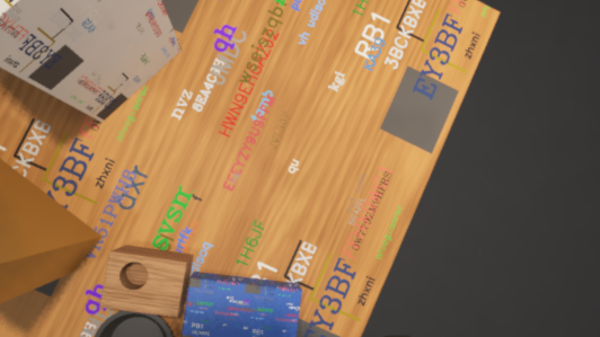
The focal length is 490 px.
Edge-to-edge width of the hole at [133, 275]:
0.024 metres
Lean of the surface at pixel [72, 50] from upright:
0°
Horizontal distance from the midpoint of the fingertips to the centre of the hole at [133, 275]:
0.108 metres
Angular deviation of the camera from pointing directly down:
8°
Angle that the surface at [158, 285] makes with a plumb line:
90°
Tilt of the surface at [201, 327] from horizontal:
0°
